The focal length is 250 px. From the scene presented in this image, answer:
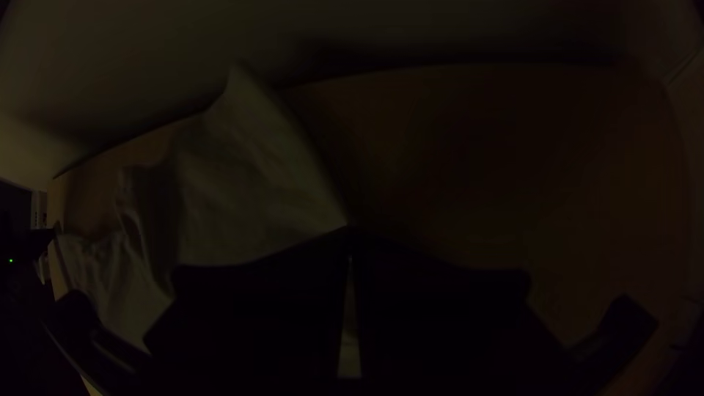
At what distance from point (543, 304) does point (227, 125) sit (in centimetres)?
20.3

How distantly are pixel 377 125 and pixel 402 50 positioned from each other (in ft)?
0.268

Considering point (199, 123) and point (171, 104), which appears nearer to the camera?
point (199, 123)

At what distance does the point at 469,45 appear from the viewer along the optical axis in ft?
0.543

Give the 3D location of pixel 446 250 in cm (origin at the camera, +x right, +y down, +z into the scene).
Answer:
(4.6, 4.0, 11.1)

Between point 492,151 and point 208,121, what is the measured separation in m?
0.161

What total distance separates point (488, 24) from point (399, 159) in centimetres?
12.6

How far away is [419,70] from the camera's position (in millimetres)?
133

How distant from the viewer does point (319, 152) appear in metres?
0.122

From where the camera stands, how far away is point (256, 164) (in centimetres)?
12.1

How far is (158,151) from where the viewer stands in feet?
0.529

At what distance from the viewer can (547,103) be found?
4.49 inches

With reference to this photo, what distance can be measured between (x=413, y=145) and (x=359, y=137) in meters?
0.028

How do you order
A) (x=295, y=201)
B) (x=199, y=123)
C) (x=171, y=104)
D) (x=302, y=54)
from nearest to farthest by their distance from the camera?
(x=295, y=201)
(x=199, y=123)
(x=302, y=54)
(x=171, y=104)

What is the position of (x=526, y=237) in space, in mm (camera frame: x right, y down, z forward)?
(90, 36, 103)

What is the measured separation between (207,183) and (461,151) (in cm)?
13.6

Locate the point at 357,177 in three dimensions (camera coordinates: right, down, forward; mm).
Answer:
(3, 5, 126)

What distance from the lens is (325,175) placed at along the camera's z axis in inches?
4.46

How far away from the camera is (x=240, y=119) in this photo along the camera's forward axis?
0.404ft

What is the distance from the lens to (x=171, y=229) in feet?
0.416

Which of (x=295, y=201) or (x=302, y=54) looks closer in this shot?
(x=295, y=201)

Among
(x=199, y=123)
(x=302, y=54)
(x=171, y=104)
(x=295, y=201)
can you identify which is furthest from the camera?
(x=171, y=104)
